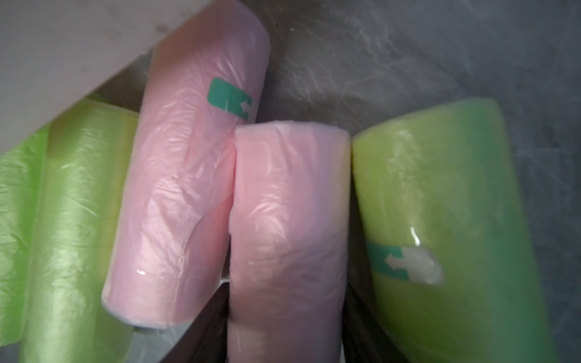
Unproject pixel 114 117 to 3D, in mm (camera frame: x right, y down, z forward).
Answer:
(-80, -26, 95)

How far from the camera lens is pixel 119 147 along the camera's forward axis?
98 mm

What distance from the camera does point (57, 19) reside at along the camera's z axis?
0.041 m

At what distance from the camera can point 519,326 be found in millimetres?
54

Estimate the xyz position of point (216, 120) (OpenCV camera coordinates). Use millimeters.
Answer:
(-27, -21, 81)

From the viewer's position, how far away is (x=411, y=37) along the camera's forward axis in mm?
104

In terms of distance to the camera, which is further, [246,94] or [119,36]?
[246,94]

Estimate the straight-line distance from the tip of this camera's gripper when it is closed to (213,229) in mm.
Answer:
44

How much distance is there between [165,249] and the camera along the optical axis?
0.081 m

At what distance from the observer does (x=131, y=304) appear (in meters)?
0.081

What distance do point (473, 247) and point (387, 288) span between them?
0.094ft

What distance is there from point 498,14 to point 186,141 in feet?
0.500

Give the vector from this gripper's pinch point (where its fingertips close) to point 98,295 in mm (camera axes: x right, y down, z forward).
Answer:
(-90, 2, 2)

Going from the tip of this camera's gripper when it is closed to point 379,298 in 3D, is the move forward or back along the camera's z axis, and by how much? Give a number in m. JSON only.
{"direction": "back", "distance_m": 0.018}

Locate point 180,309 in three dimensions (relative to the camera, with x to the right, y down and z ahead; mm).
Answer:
(-44, 51, 85)

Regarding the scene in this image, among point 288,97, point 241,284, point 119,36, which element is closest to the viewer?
point 119,36

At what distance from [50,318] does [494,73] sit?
9.02 inches

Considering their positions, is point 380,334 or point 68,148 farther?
point 68,148

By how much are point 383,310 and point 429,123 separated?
6.3cm

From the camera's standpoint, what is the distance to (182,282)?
0.084m

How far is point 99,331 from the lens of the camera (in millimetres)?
99

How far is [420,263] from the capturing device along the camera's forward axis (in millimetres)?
63

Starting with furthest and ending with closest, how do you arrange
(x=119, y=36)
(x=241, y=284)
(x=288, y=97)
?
(x=288, y=97) > (x=241, y=284) > (x=119, y=36)

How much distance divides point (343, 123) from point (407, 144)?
1.95 inches

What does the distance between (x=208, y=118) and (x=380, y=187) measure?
0.069 m

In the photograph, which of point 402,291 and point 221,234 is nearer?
point 402,291

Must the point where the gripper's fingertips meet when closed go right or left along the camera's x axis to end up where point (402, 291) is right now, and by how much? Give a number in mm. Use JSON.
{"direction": "right", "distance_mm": 38}
